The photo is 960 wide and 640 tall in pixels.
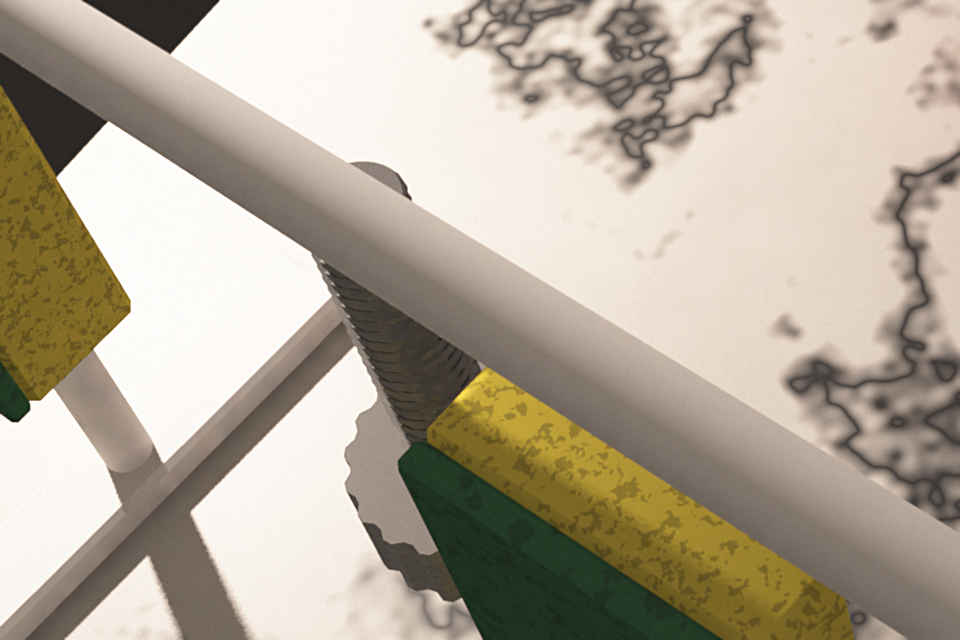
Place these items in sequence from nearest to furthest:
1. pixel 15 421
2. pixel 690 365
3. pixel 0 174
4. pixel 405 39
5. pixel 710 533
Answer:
pixel 710 533 → pixel 0 174 → pixel 15 421 → pixel 690 365 → pixel 405 39

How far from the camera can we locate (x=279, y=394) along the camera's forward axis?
2.215ft

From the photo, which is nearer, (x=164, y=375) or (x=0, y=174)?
(x=0, y=174)

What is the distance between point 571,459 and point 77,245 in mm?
189

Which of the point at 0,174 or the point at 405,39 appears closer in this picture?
the point at 0,174

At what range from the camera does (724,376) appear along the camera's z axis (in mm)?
642

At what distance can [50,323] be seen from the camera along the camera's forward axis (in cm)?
50.2

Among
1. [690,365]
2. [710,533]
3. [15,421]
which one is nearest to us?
[710,533]

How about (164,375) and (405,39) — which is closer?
(164,375)

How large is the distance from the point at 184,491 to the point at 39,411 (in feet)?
0.204

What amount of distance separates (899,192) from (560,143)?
0.360 ft

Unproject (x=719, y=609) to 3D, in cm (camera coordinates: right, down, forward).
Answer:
(3.5, 4.2, 32.2)

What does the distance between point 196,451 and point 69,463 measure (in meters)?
0.038

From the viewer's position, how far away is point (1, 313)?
1.604 ft

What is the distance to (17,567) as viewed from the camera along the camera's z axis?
0.645 metres

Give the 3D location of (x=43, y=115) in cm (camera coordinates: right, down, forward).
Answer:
(-33.6, -15.8, 171.6)

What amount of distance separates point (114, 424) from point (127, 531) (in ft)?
0.117

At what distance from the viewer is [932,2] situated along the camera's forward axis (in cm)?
70.6

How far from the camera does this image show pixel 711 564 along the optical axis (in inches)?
12.86

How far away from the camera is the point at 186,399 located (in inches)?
26.25

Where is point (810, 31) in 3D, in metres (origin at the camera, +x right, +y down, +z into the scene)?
(0.105, -0.092, 0.710)

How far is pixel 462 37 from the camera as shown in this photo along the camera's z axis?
2.442ft

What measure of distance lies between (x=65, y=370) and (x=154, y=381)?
0.530 ft
